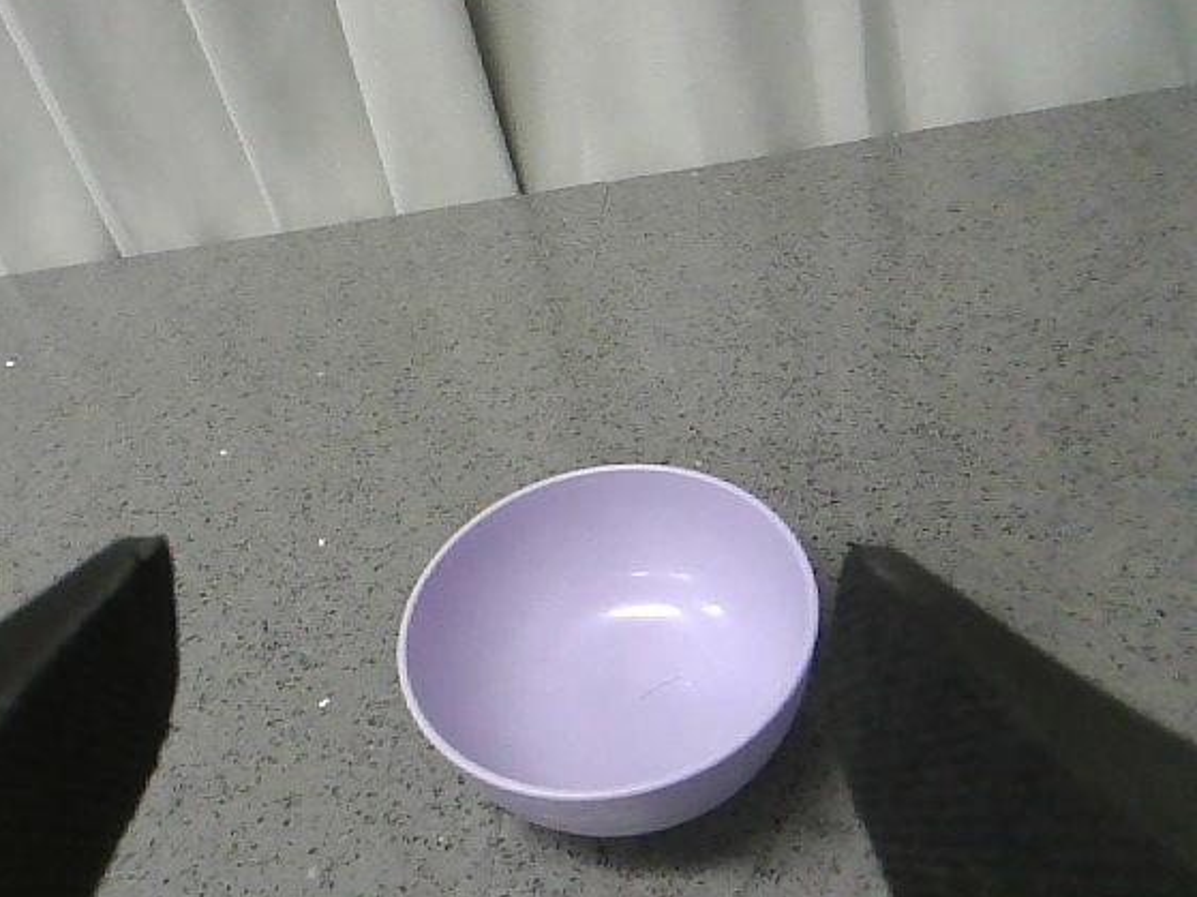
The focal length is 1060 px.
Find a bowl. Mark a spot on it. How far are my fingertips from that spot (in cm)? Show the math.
Where the fingertips would meet: pixel (510, 620), depth: about 12.0 cm
Bowl: pixel (609, 632), depth: about 37.9 cm
Ahead = object depth - fingertip depth = 37.9 - 12.0 = 25.9 cm
Right of the fingertips: about 3.5 cm
Down from the fingertips: about 6.9 cm
Straight-line distance = sqrt(ahead^2 + right^2 + down^2) = sqrt(25.9^2 + 3.5^2 + 6.9^2) = 27.0 cm
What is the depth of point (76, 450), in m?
0.615
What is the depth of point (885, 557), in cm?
11.4
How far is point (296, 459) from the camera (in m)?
0.552
